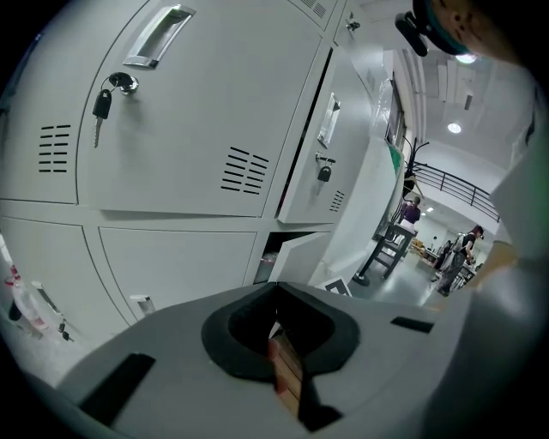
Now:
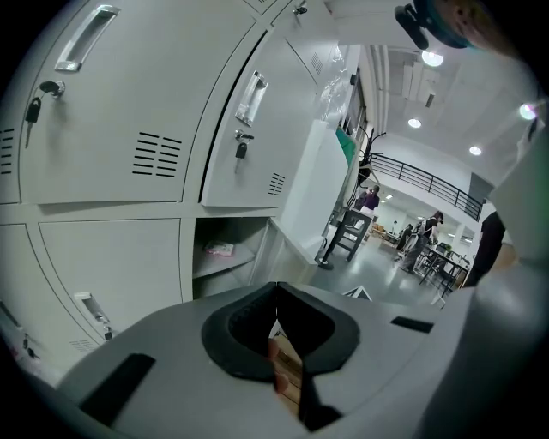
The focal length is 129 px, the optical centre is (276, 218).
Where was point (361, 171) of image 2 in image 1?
[405, 183]
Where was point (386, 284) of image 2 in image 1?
[419, 304]
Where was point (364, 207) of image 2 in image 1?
[404, 221]
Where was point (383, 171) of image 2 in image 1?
[425, 182]
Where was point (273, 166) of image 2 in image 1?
[337, 185]
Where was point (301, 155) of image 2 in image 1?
[359, 172]
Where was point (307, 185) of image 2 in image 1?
[363, 202]
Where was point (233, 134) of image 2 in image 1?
[314, 155]
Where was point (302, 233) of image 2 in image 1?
[350, 248]
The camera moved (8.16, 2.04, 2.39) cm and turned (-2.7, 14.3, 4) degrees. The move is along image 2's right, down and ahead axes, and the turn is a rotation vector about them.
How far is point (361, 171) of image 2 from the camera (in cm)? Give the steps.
Same point in image 1: (405, 183)
Lens distortion: too large to triangulate
Estimated depth ≈ 123.5 cm
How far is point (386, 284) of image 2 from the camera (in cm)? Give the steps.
Same point in image 1: (419, 304)
Lens distortion: too large to triangulate
Estimated depth ≈ 157.9 cm
